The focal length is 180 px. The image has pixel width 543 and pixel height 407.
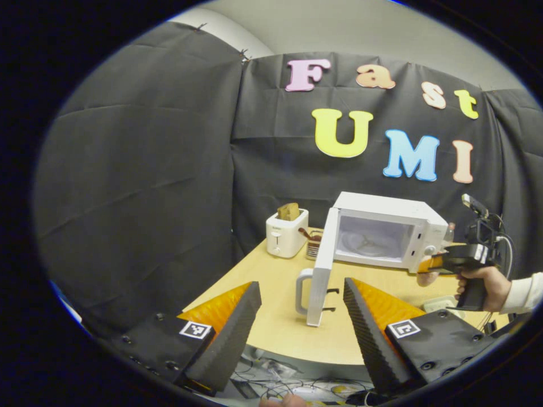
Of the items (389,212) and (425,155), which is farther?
(425,155)

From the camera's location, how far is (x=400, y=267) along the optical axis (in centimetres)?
53.6

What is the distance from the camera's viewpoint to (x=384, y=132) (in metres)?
0.811

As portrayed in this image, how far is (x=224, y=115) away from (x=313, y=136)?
56.4cm

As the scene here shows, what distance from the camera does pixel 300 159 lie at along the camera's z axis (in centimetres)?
102.2

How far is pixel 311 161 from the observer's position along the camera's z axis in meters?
1.006

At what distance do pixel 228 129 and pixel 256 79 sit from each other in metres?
0.493

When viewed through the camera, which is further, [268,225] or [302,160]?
[302,160]

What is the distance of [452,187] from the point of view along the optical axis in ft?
2.235

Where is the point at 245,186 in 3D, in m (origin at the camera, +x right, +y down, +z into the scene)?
(-0.172, -0.126, 1.153)

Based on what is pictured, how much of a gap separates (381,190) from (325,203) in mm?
353

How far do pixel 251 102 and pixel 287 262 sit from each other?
44.34 inches

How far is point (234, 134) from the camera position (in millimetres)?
1101

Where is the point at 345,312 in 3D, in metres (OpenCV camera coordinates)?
(0.203, 0.372, 0.410)

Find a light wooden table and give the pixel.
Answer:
(278,328)

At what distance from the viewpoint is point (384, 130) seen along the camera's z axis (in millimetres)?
809

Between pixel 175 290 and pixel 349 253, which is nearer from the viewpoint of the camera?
pixel 349 253

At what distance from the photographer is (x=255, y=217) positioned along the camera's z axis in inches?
47.53
